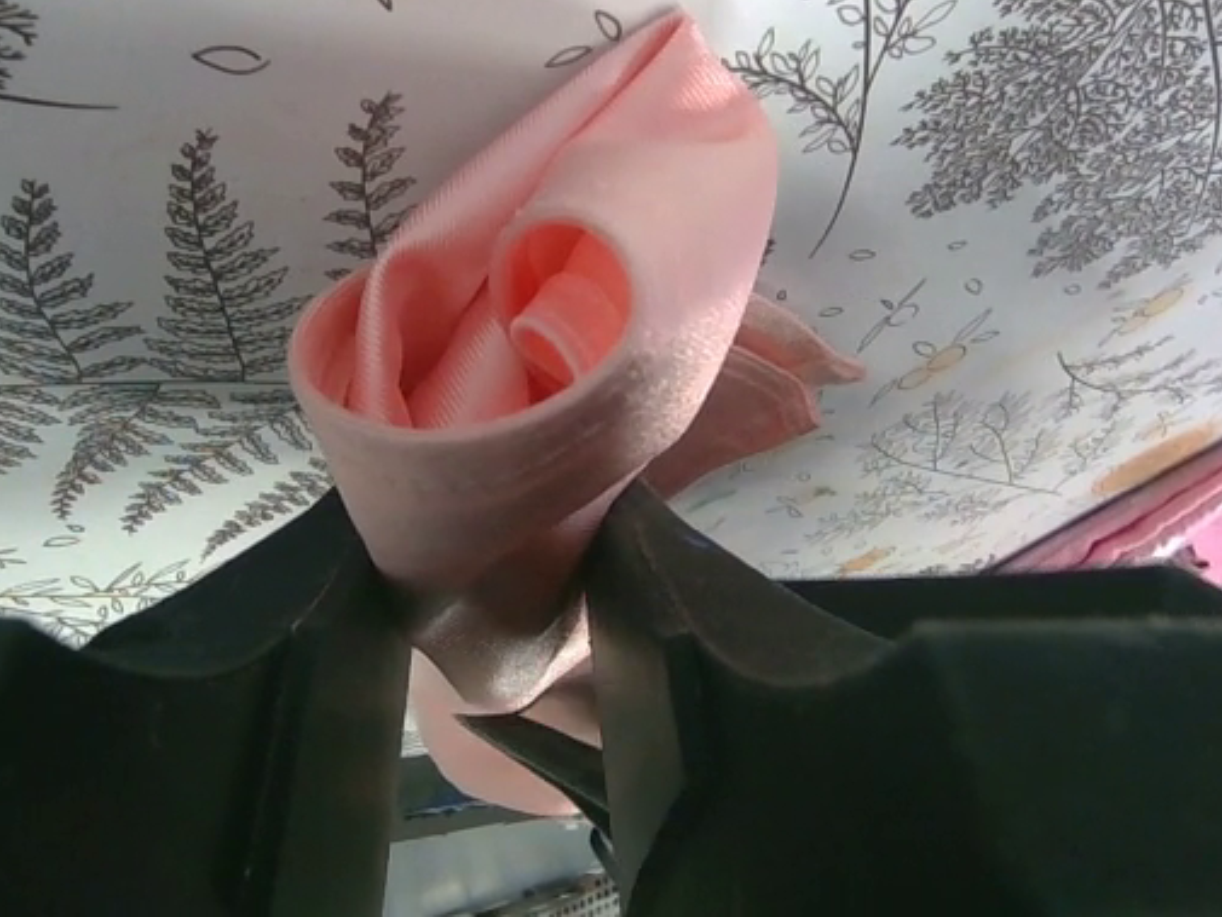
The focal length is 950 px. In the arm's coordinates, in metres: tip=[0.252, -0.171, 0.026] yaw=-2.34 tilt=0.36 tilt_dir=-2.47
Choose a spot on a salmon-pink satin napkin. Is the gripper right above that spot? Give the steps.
Salmon-pink satin napkin: at (555, 337)
Going straight down, the gripper lands at: (497, 459)
Error right in the image: about 0.002 m
Error up in the image: about 0.050 m
Image right, in the arm's axes = (cos(yaw), sin(yaw)) = (cos(-2.34), sin(-2.34)) = (-0.696, -0.718)
Image up, in the arm's axes = (-sin(yaw), cos(yaw)) = (0.718, -0.696)
Move = error right * image right + error up * image up = 0.002 * (-0.696, -0.718) + 0.050 * (0.718, -0.696) = (0.035, -0.036) m
Goal = tip + move = (0.252, -0.171) + (0.035, -0.036) = (0.287, -0.207) m
Length of the move = sqrt(0.035^2 + (-0.036)^2) = 0.050 m
Lined up (within 0.02 m)? 0.050 >= 0.02, so no
